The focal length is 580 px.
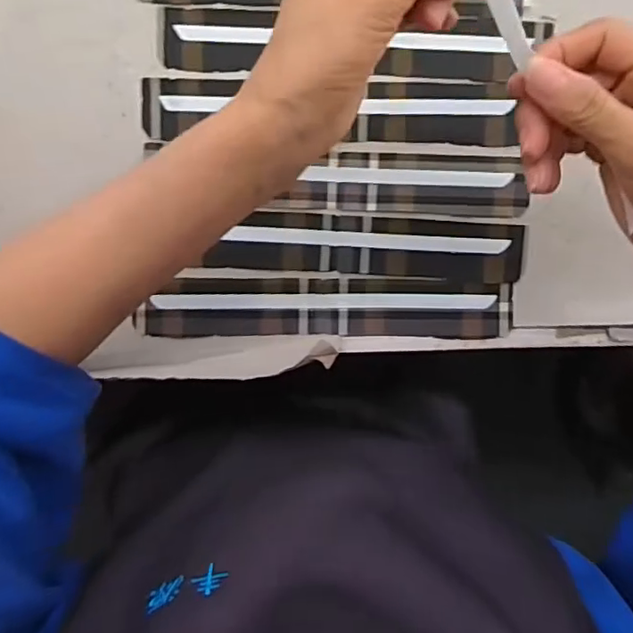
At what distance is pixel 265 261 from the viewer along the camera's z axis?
15.94 inches

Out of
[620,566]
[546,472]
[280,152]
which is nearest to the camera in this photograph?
[280,152]

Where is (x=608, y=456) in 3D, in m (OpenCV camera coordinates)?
(0.469, 0.224, 0.934)

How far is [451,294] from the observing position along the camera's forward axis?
40.5 centimetres

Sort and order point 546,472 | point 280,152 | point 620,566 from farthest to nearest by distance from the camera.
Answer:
point 546,472, point 620,566, point 280,152

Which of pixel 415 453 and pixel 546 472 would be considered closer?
pixel 415 453

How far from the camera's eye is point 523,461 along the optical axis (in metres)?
0.991

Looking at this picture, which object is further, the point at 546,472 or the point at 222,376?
the point at 546,472

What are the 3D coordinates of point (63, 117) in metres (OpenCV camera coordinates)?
(-0.170, -0.134, 0.388)

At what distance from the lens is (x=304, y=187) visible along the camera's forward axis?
0.396 meters

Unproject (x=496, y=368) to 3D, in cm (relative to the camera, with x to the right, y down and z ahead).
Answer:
(31.4, 9.1, 101.4)

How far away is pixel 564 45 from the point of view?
261 mm

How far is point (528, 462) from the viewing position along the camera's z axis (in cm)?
99.0

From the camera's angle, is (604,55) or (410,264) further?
(410,264)

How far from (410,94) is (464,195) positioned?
77 millimetres

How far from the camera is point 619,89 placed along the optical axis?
26.8 cm

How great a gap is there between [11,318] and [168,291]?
0.475 feet

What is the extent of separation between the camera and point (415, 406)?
53.8cm

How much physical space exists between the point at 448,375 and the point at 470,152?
682 mm

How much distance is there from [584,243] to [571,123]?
0.511 ft

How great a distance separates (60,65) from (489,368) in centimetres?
83.1

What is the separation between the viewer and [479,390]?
1.023 metres

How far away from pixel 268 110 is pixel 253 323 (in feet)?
0.617
